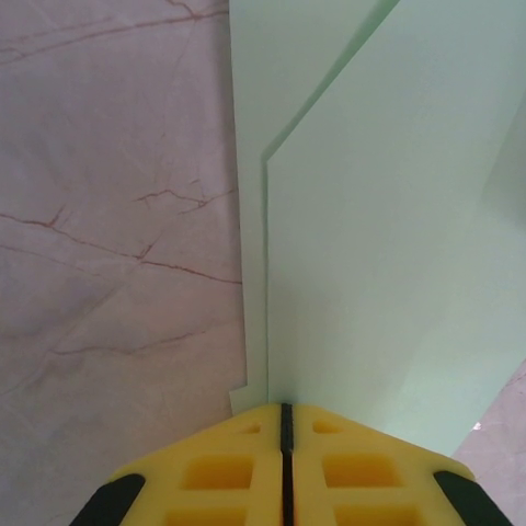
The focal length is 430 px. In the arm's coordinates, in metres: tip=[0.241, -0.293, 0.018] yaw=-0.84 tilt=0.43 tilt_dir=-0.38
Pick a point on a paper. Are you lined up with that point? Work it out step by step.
Paper: pixel (409, 263)
Spot straight below the gripper: (283, 422)
Gap right in the picture ≈ 0.030 m
Gap up in the picture ≈ 0.034 m
Picture right, in the arm's axes = (cos(yaw), sin(yaw)) = (cos(-0.84), sin(-0.84)) = (0.667, -0.745)
Picture up, in the arm's axes = (-sin(yaw), cos(yaw)) = (0.745, 0.667)
Move = gap right · picture right + gap up · picture up = 0.030 · (0.667, -0.745) + 0.034 · (0.745, 0.667) = (0.045, 0.000) m
Target = tip + move = (0.241, -0.293) + (0.045, 0.000) = (0.286, -0.293) m
Distance to move = √(0.045² + 0.000²) = 0.045 m
Lined up (within 0.02 m)? 0.045 ≥ 0.02, so no
